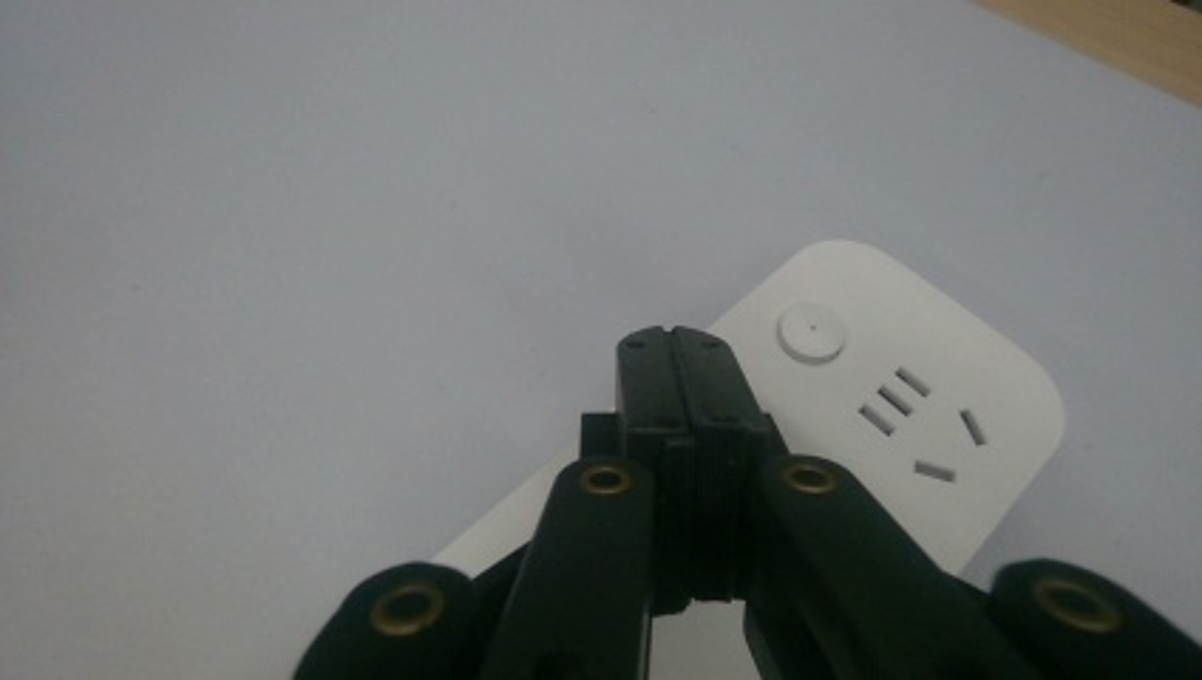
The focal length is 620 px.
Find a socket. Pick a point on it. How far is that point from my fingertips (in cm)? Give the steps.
Where the fingertips would meet: pixel (648, 375), depth ≈ 11.2 cm
Socket: pixel (917, 417), depth ≈ 12.5 cm
Ahead = object depth − fingertip depth = 12.5 − 11.2 = 1.3 cm
Right of the fingertips ≈ 5.6 cm
Down from the fingertips ≈ 0.9 cm
Distance = √(ahead² + right² + down²) = √(1.3² + 5.6² + 0.9²) = 5.8 cm
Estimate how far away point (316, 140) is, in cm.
21.1
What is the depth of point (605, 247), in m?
0.187
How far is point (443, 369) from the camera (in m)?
0.167
